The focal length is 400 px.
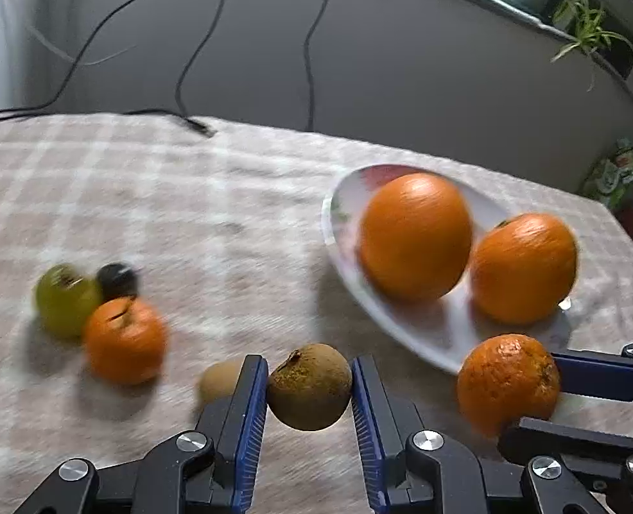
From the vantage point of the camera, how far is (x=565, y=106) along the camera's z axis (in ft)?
2.21

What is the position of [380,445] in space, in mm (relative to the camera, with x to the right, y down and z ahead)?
(14, 41, 78)

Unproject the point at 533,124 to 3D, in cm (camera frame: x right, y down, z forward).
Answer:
(45.0, -27.6, 70.1)

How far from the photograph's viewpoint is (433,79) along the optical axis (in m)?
0.60

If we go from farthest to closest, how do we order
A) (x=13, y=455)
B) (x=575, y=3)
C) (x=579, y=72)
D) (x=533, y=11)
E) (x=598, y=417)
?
(x=579, y=72)
(x=533, y=11)
(x=575, y=3)
(x=598, y=417)
(x=13, y=455)

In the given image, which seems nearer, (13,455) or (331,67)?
(13,455)

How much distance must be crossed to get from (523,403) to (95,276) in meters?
0.19

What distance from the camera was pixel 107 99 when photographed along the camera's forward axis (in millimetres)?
509

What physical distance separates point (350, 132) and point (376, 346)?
1.708 feet

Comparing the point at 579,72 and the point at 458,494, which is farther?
the point at 579,72

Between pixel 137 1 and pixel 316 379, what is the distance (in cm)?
54.6

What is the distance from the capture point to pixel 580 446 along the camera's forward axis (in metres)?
0.09

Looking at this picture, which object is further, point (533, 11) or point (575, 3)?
point (533, 11)

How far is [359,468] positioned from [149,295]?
0.431ft

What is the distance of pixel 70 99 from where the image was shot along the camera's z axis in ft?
1.60

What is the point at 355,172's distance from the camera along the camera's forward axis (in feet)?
0.84

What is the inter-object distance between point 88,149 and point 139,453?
0.740 ft

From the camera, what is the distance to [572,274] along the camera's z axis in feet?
0.64

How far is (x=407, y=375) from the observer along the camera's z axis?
195 mm

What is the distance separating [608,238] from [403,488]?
506 millimetres

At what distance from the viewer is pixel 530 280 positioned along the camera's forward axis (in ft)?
0.63

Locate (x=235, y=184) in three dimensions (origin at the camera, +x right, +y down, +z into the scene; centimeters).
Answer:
(-5.6, -5.1, 26.9)

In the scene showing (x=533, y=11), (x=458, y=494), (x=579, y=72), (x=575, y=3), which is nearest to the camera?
(x=458, y=494)
